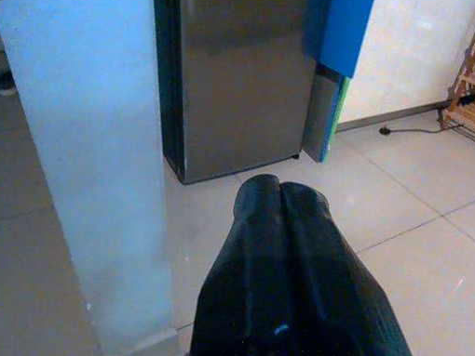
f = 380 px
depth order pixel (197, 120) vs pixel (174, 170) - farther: Pixel (174, 170)
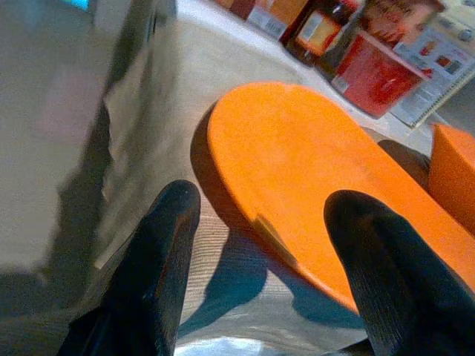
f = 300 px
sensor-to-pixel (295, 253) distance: 5in
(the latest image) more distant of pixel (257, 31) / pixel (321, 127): Pixel (257, 31)
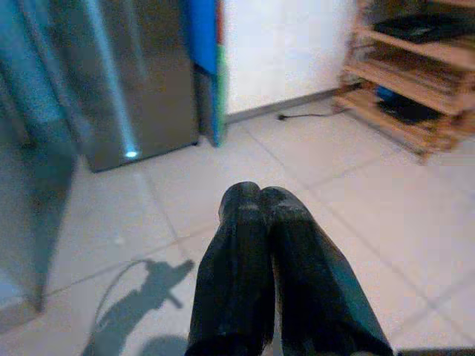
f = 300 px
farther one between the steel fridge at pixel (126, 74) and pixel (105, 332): The steel fridge at pixel (126, 74)
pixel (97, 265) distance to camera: 35in
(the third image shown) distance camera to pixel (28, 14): 33in
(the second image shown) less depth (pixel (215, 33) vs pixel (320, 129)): Pixel (320, 129)
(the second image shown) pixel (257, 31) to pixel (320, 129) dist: 10in
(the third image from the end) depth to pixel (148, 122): 18in
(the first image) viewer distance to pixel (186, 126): 43in
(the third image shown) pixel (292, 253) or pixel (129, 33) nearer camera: Pixel (292, 253)
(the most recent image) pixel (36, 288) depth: 33in
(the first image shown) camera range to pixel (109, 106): 17in
